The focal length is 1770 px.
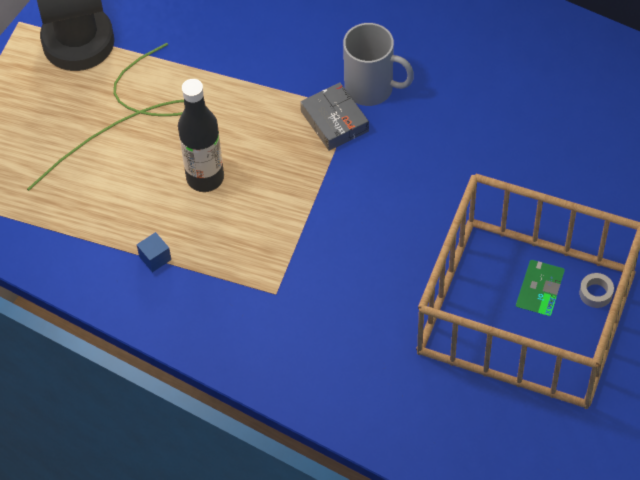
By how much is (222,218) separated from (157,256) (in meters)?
0.13

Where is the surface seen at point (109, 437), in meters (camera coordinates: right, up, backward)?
(-0.301, -0.282, -2.524)

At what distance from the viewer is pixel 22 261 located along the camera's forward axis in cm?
268.8

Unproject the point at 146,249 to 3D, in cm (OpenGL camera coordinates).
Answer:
(-26.0, -1.4, -265.0)

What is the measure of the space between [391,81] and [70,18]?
1.700 feet

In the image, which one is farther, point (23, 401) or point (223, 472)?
point (23, 401)

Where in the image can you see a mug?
(371, 64)

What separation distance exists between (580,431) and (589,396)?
5.4 centimetres

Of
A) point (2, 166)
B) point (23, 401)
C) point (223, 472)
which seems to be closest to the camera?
point (223, 472)

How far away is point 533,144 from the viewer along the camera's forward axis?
2779mm

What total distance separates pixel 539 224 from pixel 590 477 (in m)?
0.39

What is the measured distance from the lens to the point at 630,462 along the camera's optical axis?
248.7 cm

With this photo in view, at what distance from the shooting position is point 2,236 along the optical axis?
271.3cm

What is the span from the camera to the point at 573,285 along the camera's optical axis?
264.1cm

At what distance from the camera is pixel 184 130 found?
262.4 centimetres

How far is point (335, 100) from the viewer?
279.5cm

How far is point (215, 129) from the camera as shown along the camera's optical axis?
8.647 feet

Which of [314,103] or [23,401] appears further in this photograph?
[314,103]
